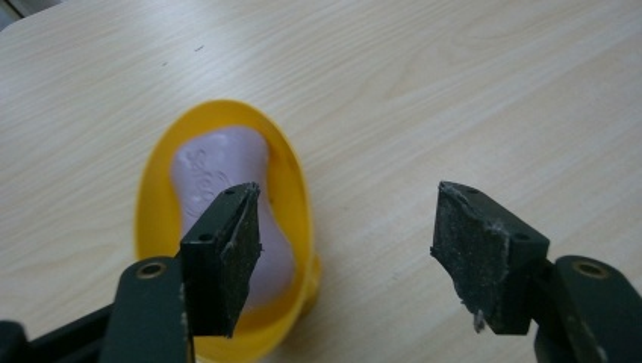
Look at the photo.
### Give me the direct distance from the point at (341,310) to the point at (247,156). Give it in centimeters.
9

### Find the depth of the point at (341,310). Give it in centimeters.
16

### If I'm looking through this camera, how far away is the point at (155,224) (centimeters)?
15

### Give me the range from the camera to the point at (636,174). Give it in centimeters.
18

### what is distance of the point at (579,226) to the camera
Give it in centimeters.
17

